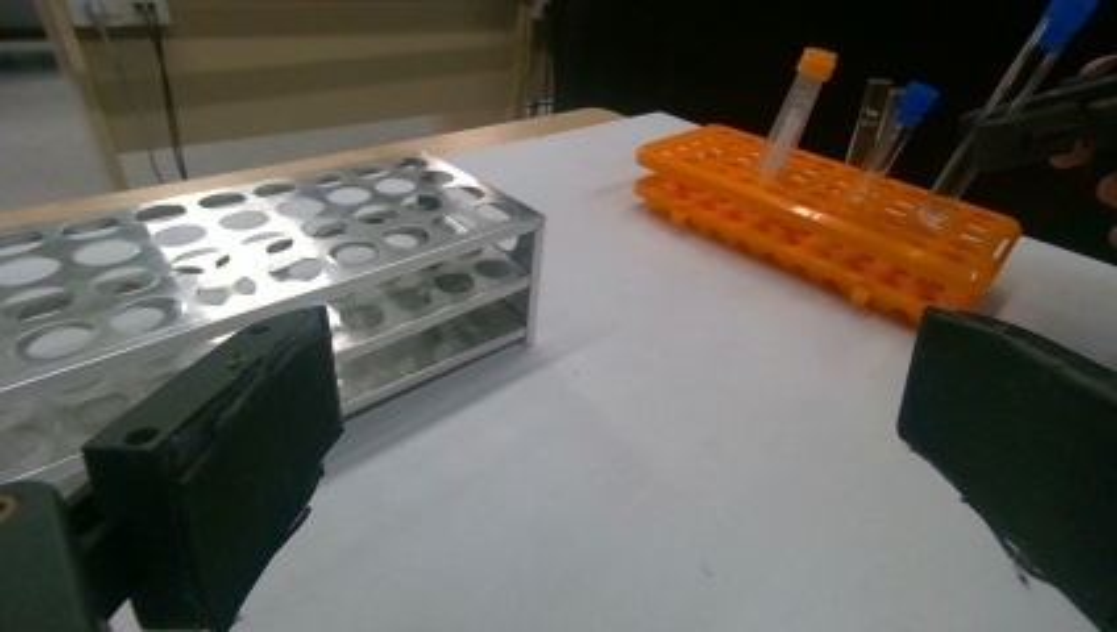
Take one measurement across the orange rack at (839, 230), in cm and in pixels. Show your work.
Actual size ≈ 22.3 cm
Edges: (651, 170), (992, 280)
Apparent size = √((992 - 651)² + (280 - 170)²) = 358 px
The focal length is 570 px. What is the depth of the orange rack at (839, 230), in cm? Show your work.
Depth = focal length × actual size / apparent size = 570 × 22.3 / 358 = 35.5 cm
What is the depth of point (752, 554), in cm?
21.3
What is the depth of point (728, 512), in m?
0.23
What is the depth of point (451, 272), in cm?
26.6
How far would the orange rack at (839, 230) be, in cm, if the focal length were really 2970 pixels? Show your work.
Depth = focal length × actual size / apparent size = 2970 × 22.3 / 358 = 185.0 cm
